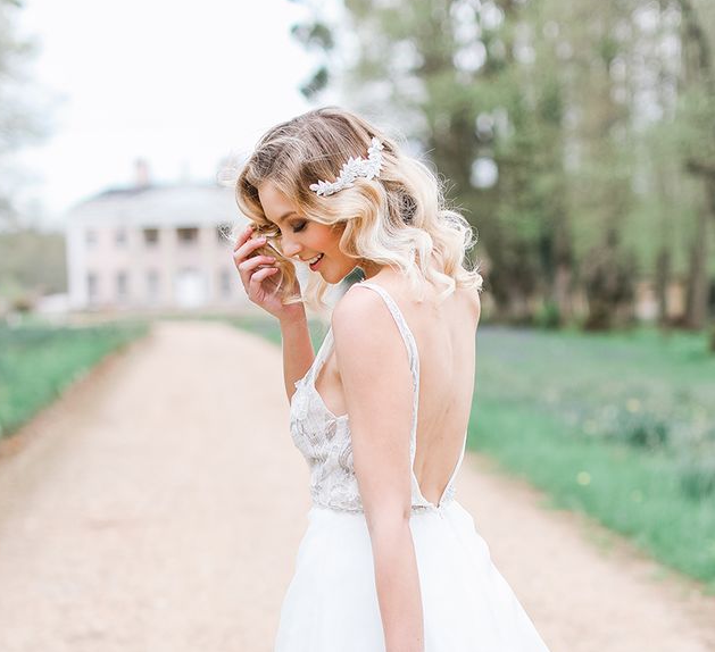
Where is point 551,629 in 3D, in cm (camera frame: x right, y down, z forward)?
(95, 148, 470)

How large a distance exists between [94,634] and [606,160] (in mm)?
17379

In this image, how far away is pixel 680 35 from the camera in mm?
16668

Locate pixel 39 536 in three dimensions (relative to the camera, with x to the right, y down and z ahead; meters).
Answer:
(-2.14, 1.42, 6.53)

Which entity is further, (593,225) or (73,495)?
(593,225)

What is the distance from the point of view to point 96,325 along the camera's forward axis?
2743 centimetres

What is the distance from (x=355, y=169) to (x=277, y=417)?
10.8 m

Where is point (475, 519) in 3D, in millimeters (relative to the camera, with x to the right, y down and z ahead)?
(827, 1356, 6740)

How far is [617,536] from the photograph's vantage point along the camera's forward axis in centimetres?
634

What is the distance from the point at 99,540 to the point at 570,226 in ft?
80.3

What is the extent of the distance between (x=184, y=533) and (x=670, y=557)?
10.5 ft

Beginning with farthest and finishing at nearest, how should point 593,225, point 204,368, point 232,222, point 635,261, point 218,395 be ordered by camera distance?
point 635,261 → point 593,225 → point 204,368 → point 218,395 → point 232,222

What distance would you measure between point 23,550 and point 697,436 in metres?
5.47

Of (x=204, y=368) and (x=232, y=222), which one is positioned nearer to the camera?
(x=232, y=222)

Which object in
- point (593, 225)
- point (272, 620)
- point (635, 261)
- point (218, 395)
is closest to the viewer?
point (272, 620)

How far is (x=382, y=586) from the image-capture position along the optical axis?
1.69m

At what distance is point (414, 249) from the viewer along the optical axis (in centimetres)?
187

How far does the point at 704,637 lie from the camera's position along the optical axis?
179 inches

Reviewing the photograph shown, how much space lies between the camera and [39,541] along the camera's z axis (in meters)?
6.42

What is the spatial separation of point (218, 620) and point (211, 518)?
2271 millimetres

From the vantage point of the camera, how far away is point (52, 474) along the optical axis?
8640 millimetres

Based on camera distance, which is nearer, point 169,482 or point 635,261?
point 169,482

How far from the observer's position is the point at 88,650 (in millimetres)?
4494
